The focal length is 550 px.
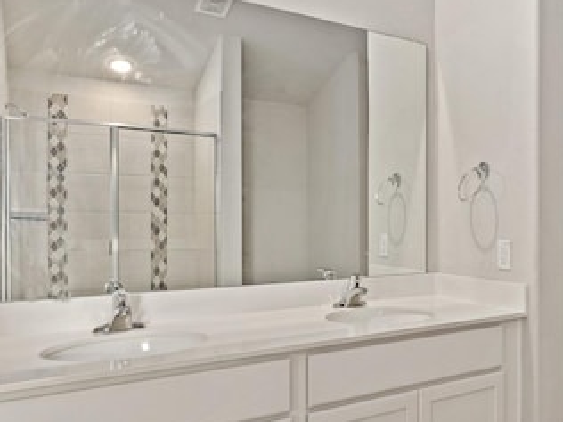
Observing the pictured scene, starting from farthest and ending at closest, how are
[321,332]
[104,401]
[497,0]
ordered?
[497,0] > [321,332] > [104,401]

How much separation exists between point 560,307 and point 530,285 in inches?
7.4

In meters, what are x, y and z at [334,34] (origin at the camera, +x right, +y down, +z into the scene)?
(0.23, -0.74, 2.32)

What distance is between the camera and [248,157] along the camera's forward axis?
7.04 ft

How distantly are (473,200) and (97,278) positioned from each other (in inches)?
57.0

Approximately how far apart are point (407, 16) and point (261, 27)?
0.71 meters

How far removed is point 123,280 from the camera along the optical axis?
77.2 inches

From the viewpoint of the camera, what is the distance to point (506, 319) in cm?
193

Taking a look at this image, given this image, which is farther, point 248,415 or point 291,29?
point 291,29

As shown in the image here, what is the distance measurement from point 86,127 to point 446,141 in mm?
1435

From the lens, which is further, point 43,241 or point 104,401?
point 43,241

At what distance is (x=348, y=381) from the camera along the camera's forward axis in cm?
168

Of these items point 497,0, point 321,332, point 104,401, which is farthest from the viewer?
point 497,0

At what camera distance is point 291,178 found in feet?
7.25

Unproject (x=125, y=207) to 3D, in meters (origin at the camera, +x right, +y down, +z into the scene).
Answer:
(-0.50, -0.01, 1.98)

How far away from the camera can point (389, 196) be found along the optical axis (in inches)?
94.2

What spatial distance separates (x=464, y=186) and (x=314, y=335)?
1045 mm

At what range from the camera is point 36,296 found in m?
1.86

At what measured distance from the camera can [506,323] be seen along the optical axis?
195cm

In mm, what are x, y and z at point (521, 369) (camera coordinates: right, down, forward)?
(906, 602, 1958)

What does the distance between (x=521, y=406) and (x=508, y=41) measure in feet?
4.62

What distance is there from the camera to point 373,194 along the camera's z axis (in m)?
2.37
